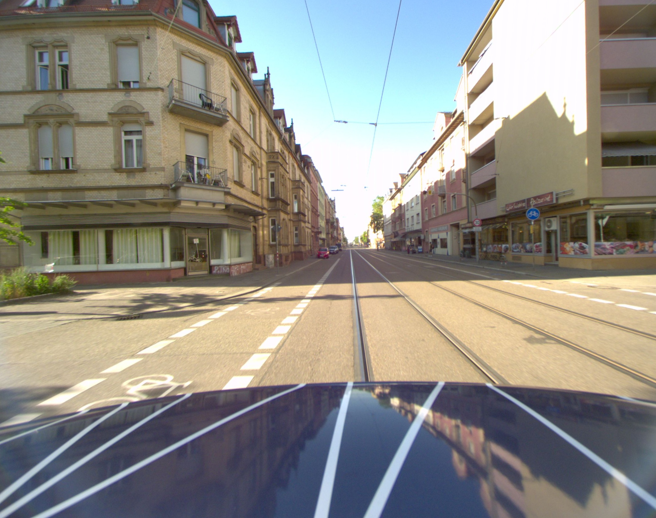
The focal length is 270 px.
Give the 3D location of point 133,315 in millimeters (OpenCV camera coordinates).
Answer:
(-5176, 1511, 7819)

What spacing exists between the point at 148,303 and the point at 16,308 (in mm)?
3896

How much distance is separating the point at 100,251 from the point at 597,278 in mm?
22126

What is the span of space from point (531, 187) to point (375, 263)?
12.4m

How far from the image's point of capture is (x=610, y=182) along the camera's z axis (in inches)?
417

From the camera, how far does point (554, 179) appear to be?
1250 cm

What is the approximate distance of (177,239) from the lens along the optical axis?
61.1 ft

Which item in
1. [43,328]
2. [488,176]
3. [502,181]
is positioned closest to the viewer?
[43,328]

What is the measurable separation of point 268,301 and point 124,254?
950cm

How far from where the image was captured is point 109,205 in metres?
13.0

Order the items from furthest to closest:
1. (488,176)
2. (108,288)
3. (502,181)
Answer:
(488,176) → (502,181) → (108,288)

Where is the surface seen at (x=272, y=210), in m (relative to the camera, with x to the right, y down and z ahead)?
(-4.28, -3.90, 21.58)

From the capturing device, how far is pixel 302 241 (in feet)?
103

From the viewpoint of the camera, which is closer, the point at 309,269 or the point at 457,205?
the point at 309,269

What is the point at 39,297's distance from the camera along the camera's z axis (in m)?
10.3

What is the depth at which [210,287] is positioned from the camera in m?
12.3

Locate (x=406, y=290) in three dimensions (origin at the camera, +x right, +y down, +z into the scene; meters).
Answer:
(2.82, 1.10, 9.41)

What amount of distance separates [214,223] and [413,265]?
13.3 meters

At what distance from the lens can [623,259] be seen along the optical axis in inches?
445

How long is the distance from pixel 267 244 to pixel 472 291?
16095 millimetres

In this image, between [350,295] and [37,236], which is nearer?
[350,295]

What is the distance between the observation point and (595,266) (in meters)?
11.5

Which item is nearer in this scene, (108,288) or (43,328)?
(43,328)
